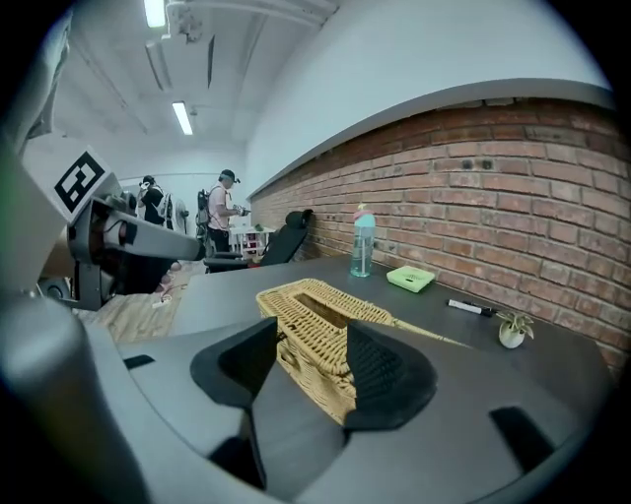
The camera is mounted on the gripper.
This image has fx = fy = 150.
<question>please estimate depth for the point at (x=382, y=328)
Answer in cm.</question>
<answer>7.7 cm</answer>
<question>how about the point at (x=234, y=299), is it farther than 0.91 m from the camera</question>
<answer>no</answer>
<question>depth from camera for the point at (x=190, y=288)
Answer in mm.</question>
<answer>402 mm</answer>
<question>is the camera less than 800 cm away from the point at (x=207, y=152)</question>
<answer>yes</answer>
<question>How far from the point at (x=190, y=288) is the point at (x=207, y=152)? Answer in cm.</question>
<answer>472.3 cm</answer>
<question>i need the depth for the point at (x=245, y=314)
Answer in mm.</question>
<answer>320 mm</answer>
